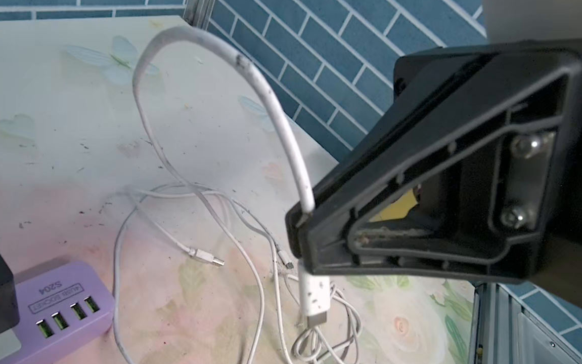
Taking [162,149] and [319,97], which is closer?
[162,149]

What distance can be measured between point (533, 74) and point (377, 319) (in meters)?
0.367

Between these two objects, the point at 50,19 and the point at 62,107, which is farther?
the point at 50,19

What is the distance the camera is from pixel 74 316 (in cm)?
21.9

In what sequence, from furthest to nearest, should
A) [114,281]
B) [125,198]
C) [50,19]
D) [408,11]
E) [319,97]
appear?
[319,97], [408,11], [50,19], [125,198], [114,281]

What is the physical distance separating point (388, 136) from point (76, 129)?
36.9 centimetres

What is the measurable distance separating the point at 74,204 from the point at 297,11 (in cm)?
47.6

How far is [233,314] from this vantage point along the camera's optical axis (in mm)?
312

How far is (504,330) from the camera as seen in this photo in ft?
1.707

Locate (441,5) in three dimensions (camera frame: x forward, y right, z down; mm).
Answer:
(529, 211, -225)

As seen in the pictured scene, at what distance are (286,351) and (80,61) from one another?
0.410m

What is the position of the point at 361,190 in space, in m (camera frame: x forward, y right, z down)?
(0.098, 0.020, 0.003)

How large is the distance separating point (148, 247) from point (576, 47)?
31.8 cm

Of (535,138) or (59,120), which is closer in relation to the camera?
(535,138)

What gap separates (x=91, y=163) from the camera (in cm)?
34.8

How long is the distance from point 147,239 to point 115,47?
0.995ft

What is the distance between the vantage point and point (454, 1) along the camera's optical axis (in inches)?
20.44

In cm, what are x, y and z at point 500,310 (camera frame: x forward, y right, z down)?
(55.2, 35.1, 20.3)

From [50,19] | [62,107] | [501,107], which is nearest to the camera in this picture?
[501,107]

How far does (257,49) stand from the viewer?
2.249 feet

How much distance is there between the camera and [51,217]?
289 mm

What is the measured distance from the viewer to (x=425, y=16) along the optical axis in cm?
54.2

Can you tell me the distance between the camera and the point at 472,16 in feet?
1.687
